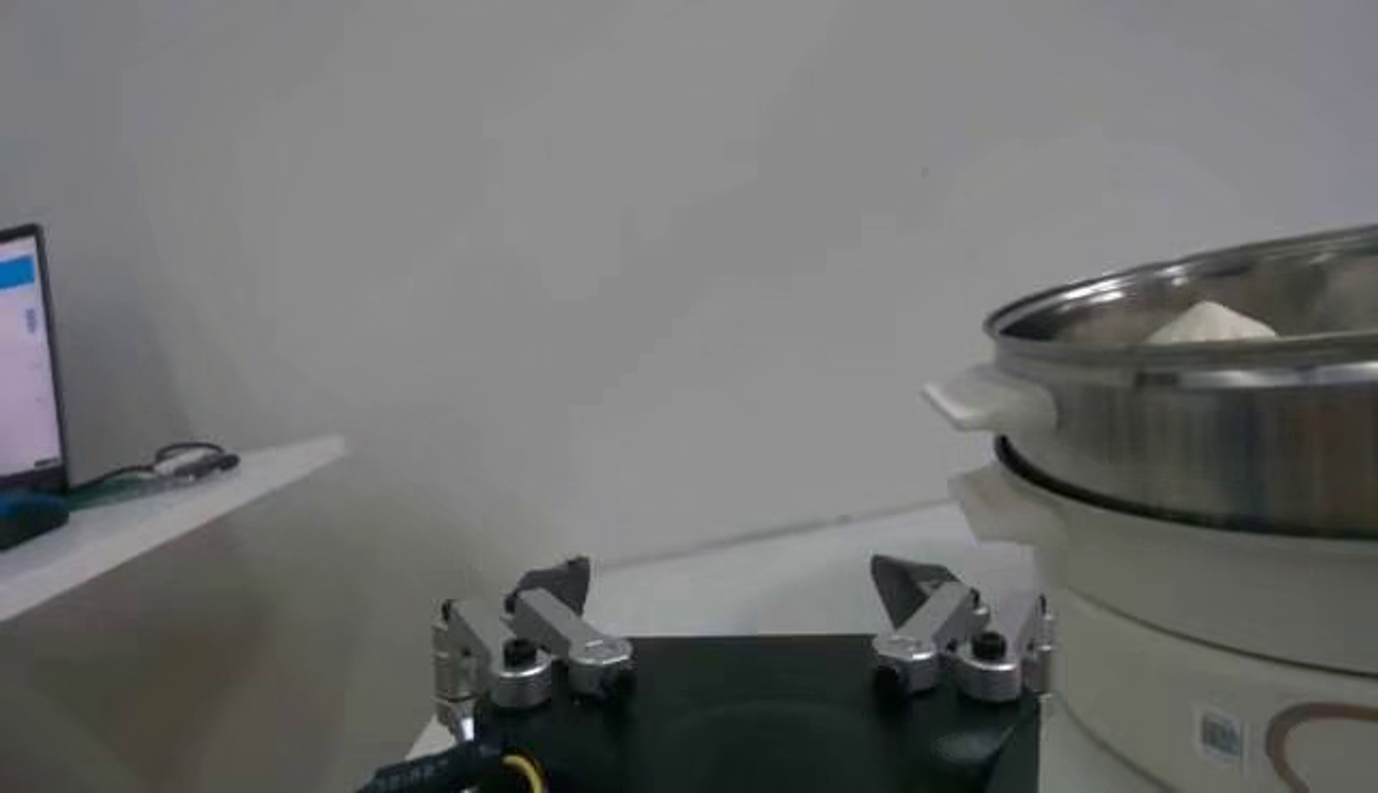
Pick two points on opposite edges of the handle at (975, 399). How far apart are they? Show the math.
True size ≈ 6.0 cm
Edges: (929, 399), (1051, 399)
Size in the image = 1051 − 929 = 122 px
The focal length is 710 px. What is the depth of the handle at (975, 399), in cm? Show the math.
Depth = focal length × true size ÷ size in the image = 710 × 6.0 ÷ 122 = 34.9 cm
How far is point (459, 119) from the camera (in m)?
0.66
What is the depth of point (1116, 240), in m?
0.65
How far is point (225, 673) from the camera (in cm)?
79.4
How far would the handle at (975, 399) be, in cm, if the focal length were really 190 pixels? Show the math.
Depth = focal length × true size ÷ size in the image = 190 × 6.0 ÷ 122 = 9.3 cm
